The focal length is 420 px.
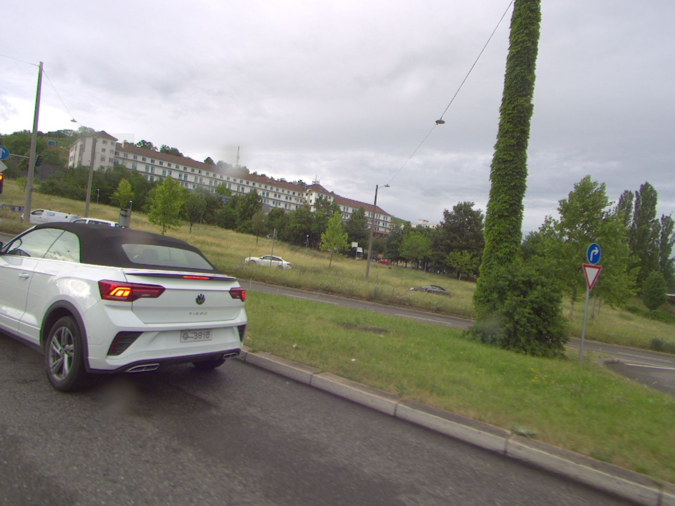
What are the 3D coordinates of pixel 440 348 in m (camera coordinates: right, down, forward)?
(2.16, 1.93, 8.58)

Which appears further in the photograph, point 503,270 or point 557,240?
point 557,240

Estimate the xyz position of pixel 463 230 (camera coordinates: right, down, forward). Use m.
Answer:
(23.77, -4.05, 77.30)

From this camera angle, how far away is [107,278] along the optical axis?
150 inches

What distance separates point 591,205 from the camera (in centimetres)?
2836

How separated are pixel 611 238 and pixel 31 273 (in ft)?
100

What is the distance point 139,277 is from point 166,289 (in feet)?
0.79

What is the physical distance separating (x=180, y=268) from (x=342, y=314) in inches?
370

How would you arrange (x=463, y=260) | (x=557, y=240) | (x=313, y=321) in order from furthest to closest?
(x=463, y=260) > (x=557, y=240) > (x=313, y=321)

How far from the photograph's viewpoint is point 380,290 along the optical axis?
2700cm

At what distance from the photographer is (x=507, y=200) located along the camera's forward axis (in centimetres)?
1252

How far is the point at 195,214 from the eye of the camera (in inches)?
2675

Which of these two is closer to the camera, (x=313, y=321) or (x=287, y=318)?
(x=287, y=318)

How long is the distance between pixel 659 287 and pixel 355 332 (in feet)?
269

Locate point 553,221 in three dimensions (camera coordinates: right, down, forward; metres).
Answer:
(16.82, -2.35, 31.70)

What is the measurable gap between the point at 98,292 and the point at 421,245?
68808mm

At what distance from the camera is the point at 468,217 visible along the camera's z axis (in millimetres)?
78964

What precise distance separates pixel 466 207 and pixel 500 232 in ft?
227

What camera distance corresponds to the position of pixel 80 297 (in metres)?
3.78

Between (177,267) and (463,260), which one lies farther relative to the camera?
(463,260)

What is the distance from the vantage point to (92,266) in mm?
3989

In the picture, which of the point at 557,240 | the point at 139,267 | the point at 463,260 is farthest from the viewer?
the point at 463,260

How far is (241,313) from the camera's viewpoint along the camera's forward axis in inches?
182
